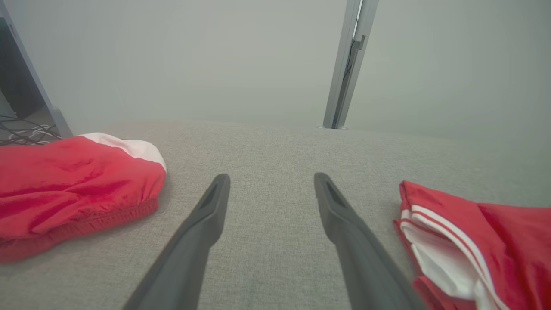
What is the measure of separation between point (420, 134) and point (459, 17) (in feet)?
1.073

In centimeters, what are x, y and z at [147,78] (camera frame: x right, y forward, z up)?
(-39.2, 63.3, 27.0)

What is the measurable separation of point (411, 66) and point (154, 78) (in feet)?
2.456

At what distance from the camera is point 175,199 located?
21.6cm

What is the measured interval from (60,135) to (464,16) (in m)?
1.346

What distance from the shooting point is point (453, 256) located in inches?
5.80

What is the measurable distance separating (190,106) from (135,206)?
57.2 centimetres

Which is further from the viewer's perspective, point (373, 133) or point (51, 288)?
point (373, 133)

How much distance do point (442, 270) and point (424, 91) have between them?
2.073ft

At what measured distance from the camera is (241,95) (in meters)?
0.645

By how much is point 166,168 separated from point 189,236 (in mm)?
220

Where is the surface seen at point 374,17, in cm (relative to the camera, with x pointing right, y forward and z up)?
(24.9, 51.4, 37.4)

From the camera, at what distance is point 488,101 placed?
0.595 metres

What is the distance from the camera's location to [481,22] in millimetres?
489

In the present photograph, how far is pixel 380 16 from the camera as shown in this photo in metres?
0.510

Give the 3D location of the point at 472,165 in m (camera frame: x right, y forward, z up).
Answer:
(0.293, 0.303, 0.000)

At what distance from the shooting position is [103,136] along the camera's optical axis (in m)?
0.284

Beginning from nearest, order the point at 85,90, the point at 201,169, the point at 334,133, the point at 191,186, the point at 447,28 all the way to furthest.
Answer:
the point at 191,186 < the point at 201,169 < the point at 334,133 < the point at 447,28 < the point at 85,90

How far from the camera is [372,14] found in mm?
511

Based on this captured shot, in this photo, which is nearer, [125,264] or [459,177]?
[125,264]

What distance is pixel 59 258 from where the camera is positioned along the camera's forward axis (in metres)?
0.160

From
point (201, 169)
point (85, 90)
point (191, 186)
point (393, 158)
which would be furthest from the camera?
point (85, 90)

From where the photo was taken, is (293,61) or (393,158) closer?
(393,158)
